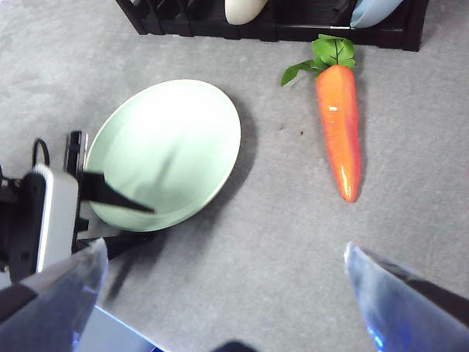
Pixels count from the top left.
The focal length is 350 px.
### What is the distance that the fingertips are from the plate seen at (x=169, y=148)?
31.0 cm.

### How far the fingers are from the carrot seen at (x=339, y=128)?
23.5 cm.

